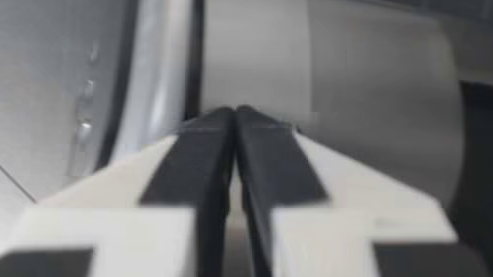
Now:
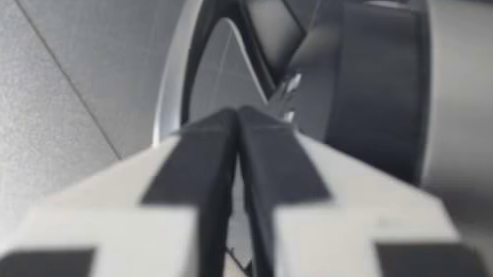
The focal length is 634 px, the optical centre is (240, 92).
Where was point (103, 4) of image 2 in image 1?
out of view
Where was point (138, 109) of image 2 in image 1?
out of view
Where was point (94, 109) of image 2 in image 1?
out of view
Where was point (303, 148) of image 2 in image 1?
on the gripper
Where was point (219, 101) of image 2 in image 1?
[76, 84]
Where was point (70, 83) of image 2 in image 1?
out of view
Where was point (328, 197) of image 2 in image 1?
on the gripper
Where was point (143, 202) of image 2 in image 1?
on the gripper
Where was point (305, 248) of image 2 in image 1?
on the gripper
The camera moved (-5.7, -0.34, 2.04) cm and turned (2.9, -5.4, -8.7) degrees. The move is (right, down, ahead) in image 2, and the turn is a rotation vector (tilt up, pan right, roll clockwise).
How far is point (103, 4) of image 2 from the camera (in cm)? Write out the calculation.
Match in image 1: out of view, so can't triangulate
Estimated depth ~ 40.2 cm
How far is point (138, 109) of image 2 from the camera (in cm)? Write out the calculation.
Match in image 1: out of view, so can't triangulate
Estimated depth ~ 42.4 cm
